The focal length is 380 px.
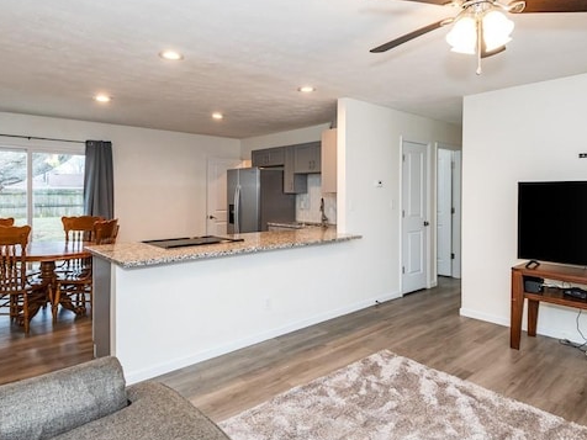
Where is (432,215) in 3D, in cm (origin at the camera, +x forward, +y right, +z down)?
(558, 200, -8)

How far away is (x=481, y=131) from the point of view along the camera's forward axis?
4093 mm

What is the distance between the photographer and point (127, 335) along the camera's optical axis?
9.19 ft

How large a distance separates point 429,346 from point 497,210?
1.62 m

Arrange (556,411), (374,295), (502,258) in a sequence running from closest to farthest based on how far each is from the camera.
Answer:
(556,411)
(502,258)
(374,295)

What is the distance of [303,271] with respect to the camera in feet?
12.9

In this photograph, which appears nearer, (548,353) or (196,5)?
(196,5)

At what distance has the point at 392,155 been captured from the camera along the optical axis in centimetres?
487

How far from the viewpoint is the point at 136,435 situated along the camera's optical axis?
4.57 ft

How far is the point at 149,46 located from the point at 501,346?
380 cm

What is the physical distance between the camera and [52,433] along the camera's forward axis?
146 cm

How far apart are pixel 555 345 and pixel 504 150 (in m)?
1.89

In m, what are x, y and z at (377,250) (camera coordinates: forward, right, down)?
(4.76, 1.04, 0.37)

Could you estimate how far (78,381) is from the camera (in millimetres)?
1566

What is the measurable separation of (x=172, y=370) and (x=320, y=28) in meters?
2.70

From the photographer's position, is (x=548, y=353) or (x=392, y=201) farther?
(x=392, y=201)

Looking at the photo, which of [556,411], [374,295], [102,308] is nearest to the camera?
[556,411]

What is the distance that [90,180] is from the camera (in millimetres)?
5483

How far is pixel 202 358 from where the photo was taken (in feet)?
10.5

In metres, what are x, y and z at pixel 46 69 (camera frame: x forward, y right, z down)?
(3.18, -2.09, -1.27)

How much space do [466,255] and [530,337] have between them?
3.20 ft

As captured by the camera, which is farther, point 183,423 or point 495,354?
point 495,354

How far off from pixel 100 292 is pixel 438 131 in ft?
15.8
